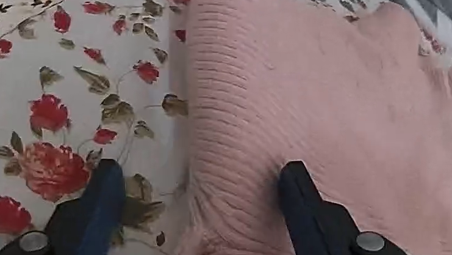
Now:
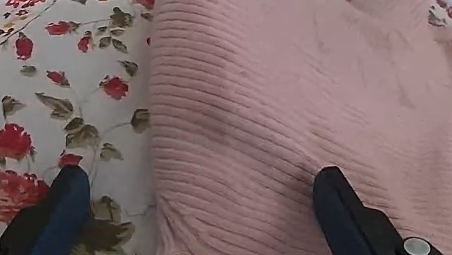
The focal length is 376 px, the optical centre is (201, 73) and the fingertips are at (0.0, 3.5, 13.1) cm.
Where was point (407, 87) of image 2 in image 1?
[395, 108]
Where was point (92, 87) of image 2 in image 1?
[126, 68]
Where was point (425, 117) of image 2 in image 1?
[409, 136]
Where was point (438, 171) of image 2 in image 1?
[416, 186]
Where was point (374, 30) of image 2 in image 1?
[370, 52]
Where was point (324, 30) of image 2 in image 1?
[327, 45]
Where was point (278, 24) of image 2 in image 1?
[296, 33]
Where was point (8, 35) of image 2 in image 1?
[46, 7]
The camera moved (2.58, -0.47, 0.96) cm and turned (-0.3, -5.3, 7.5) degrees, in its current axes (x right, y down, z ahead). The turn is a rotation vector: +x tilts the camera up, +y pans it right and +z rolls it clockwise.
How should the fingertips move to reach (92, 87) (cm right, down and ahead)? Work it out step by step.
Same point in image 1: (126, 68)
Lens distortion: small
Without the rotation = (126, 68) rotated by (0.3, 5.3, -7.5) degrees = (161, 74)
Parallax in x = 161 - 92 = 69 px
Pixels from centre = 161 - 201 = -40 px
Depth = (focal length * move right - pixels from centre * move ahead) / parallax = (376 * 2.58 - (-40) * 0.96) / 69 = (970.08 - (-38.4)) / 69 = 1008.48 / 69 = 14.6 cm
Right of the camera: about -4.4 cm
Down from the camera: about 0.5 cm
Offset = (right, down, depth) - fingertips = (-4.4, 0.5, 14.6) - (0.0, 3.5, 13.1) = (-4.4, -3.0, 1.5) cm
Between the fingers? no
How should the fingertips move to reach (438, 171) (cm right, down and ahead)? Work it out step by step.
Same point in image 1: (416, 186)
Lens distortion: too large to triangulate
Estimated depth: about 14.2 cm
Right of the camera: about 10.8 cm
Down from the camera: about 4.4 cm
Offset = (right, down, depth) - fingertips = (10.8, 4.4, 14.2) - (0.0, 3.5, 13.1) = (10.8, 0.9, 1.1) cm
Between the fingers? no
